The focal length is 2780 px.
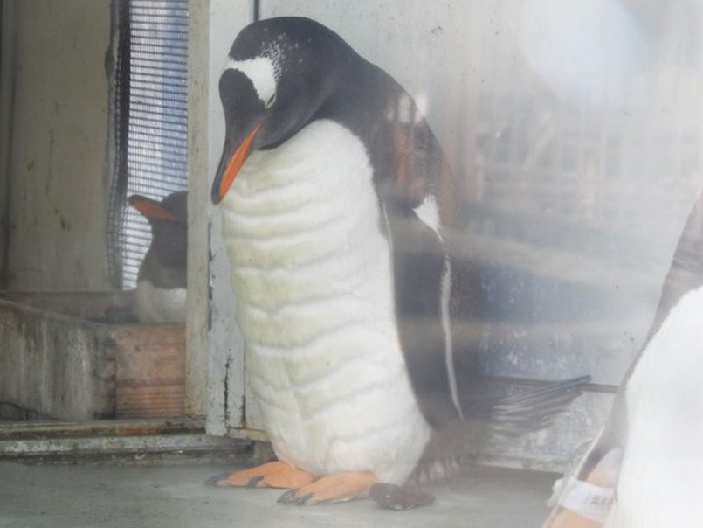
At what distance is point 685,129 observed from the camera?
164 inches

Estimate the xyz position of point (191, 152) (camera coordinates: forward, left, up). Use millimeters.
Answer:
(5179, 298, 207)

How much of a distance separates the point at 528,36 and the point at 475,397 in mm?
615

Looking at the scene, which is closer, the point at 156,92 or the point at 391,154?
the point at 391,154

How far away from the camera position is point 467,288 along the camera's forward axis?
14.4 feet

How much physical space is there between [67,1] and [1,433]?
9.42 ft

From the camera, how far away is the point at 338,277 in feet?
13.6

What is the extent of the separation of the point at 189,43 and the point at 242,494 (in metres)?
1.11

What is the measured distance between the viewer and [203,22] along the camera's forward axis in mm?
5048

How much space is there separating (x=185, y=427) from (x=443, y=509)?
0.95 m

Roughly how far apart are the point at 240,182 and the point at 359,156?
189mm

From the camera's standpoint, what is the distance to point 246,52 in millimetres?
4178

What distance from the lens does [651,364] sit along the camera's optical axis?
2849 millimetres

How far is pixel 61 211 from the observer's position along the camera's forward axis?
25.2ft

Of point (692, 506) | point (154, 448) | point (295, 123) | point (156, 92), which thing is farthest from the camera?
point (156, 92)

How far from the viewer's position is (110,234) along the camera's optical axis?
710 cm

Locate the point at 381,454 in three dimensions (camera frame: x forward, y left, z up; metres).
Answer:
(4.24, -0.05, -0.29)

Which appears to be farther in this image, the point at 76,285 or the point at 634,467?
the point at 76,285

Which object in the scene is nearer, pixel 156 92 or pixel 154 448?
pixel 154 448

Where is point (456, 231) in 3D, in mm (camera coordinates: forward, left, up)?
(4397, -166, 52)

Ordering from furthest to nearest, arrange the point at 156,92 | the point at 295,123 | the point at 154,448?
the point at 156,92
the point at 154,448
the point at 295,123

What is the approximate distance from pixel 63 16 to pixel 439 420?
3.50 metres

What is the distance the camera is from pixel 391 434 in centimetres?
423
